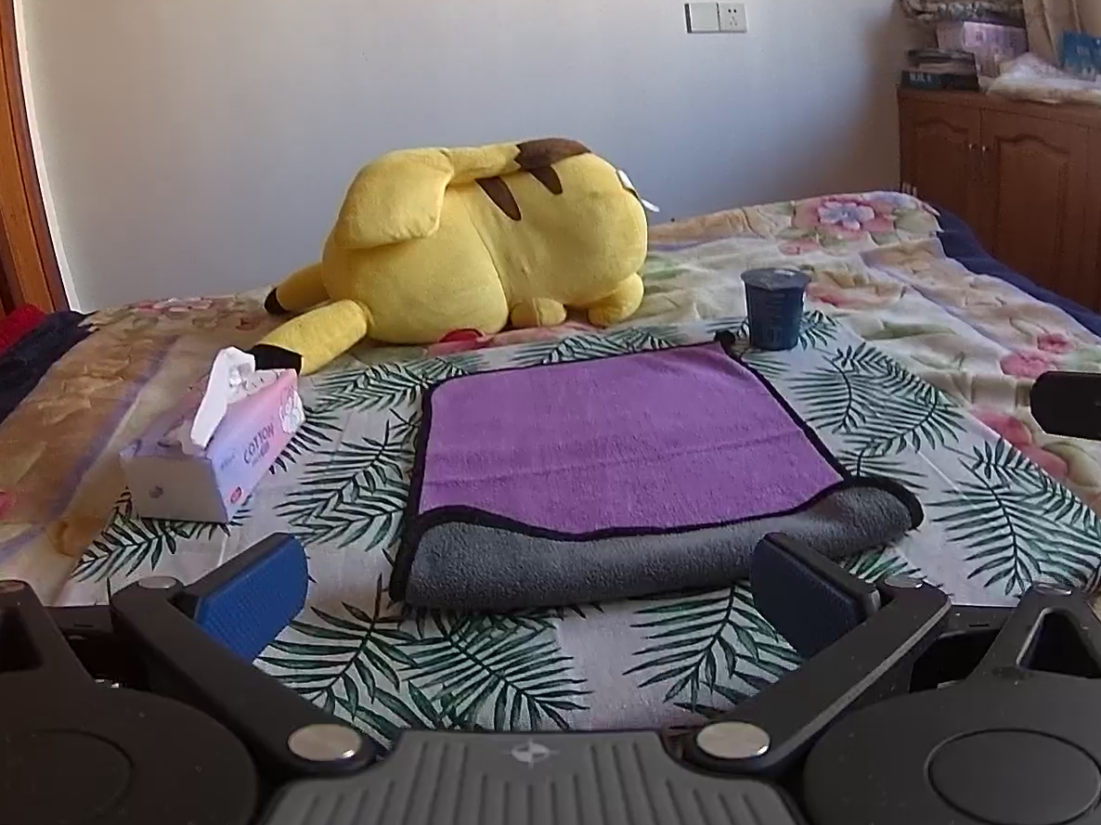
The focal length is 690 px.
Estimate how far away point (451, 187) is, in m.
0.752
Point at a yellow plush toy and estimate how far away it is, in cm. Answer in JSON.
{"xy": [491, 257], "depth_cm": 75.6}
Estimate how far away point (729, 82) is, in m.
1.654
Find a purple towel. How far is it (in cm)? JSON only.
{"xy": [621, 443], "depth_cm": 48.4}
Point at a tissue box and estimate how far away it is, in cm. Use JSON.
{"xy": [222, 452], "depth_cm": 42.7}
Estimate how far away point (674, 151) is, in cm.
171.9
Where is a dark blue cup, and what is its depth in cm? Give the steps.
Pixel: (776, 308)
Edges: (775, 269), (775, 351)
Size in pixels = 351 − 269 = 82 px
Real size ≈ 7.6 cm
Depth = focal length × real size ÷ size in pixels = 690 × 7.6 ÷ 82 = 64.0 cm
